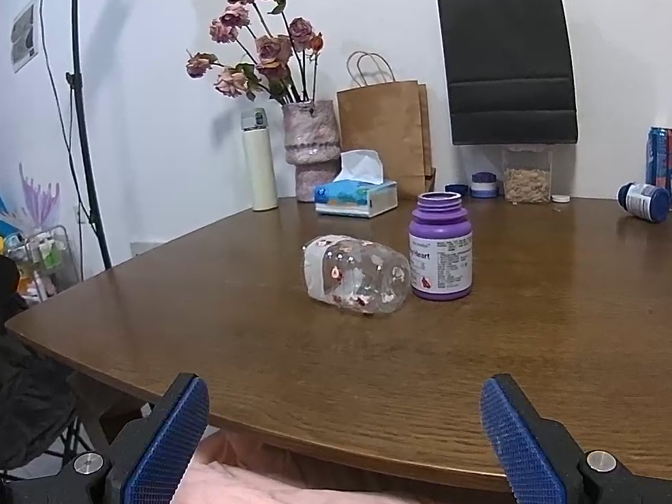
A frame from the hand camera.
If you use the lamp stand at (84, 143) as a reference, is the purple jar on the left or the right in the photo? Right
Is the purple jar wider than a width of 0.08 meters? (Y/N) N
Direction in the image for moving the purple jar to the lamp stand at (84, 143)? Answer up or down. Up
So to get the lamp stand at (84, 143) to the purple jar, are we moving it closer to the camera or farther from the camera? Closer
